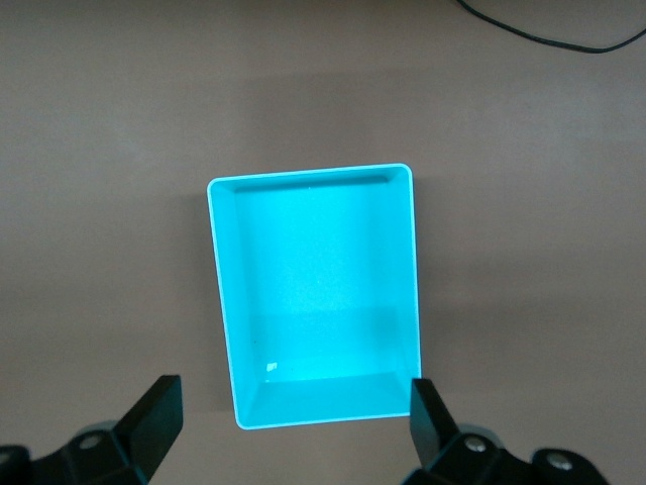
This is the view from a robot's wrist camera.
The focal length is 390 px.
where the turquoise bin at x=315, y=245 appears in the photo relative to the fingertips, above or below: above
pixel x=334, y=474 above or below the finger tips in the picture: below
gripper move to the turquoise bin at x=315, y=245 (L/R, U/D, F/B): 0.0 centimetres to the right, 1.2 centimetres up, 40.6 centimetres forward
